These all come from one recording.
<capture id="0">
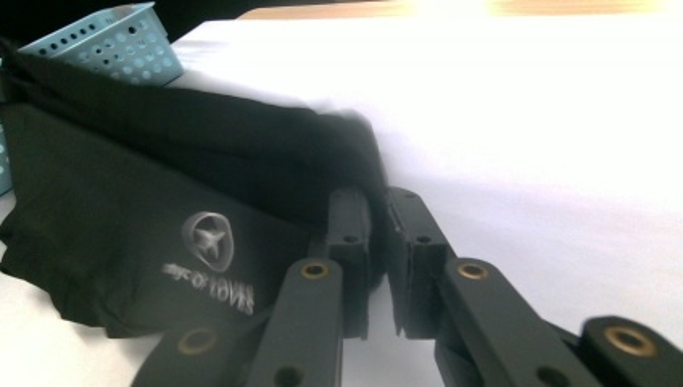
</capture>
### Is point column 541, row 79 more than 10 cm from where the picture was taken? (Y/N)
Y

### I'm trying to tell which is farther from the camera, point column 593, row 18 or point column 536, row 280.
point column 593, row 18

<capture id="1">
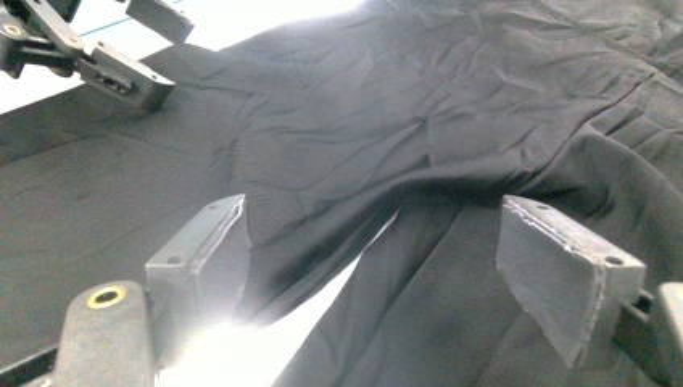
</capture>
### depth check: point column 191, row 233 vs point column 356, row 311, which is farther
point column 356, row 311

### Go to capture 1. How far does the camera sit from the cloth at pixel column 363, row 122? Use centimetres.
19.8 cm

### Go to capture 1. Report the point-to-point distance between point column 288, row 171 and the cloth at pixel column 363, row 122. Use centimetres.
5.3 cm

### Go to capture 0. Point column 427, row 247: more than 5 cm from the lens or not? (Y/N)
Y

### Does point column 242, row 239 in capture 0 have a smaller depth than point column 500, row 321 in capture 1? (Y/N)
N

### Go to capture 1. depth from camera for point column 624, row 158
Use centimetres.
16.1 cm

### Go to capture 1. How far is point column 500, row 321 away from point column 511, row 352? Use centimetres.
1.1 cm

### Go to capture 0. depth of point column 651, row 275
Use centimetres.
13.5 cm

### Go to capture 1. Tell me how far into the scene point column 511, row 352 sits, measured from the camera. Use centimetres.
12.5 cm

